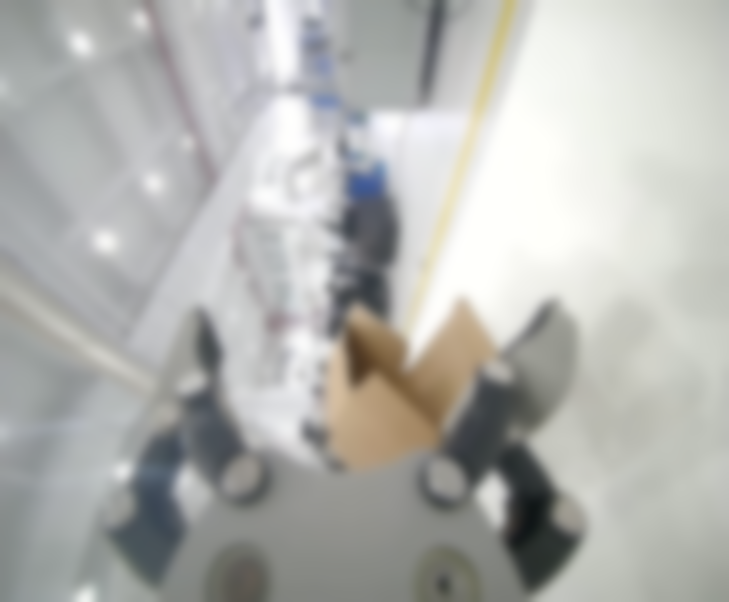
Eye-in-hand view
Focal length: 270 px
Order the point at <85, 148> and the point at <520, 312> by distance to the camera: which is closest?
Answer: the point at <520, 312>
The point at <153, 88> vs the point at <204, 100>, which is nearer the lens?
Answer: the point at <153, 88>
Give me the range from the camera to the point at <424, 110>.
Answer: about 2.73 metres
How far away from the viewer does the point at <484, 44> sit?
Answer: about 1.54 metres
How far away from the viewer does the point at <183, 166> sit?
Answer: about 5.42 metres
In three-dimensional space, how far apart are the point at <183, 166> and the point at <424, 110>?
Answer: about 5.12 metres
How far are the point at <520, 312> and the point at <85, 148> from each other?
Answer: about 5.71 metres
